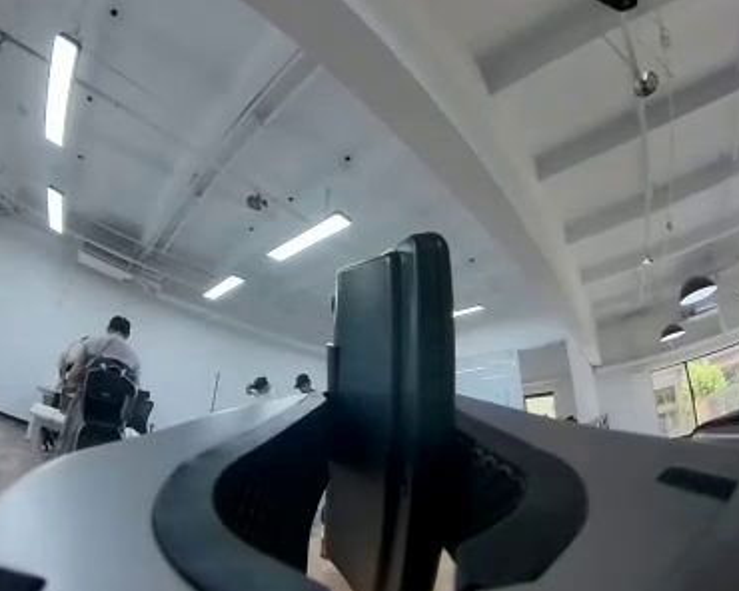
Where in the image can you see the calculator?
[396,424]

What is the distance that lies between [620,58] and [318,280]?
538.2 cm

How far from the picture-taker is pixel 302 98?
7.427ft

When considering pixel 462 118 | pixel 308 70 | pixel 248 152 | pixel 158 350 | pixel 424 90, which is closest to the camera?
pixel 424 90

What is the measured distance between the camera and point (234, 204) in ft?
11.933

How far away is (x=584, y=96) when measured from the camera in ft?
7.090

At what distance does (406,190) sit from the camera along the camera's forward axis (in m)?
3.392

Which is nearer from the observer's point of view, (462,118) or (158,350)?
(462,118)

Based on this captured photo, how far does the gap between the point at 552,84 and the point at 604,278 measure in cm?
390.2

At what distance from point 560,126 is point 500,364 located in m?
4.018

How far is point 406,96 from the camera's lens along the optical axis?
903 millimetres

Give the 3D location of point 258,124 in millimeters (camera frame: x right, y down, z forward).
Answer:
(-1011, -1523, 2350)

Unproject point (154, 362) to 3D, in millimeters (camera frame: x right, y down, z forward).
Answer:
(-3806, 1304, 4750)

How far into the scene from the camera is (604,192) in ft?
10.751

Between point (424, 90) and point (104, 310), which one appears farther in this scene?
point (104, 310)

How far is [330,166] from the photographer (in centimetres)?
305.0

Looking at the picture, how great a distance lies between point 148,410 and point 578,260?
7.765m

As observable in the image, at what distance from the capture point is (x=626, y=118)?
2.294m
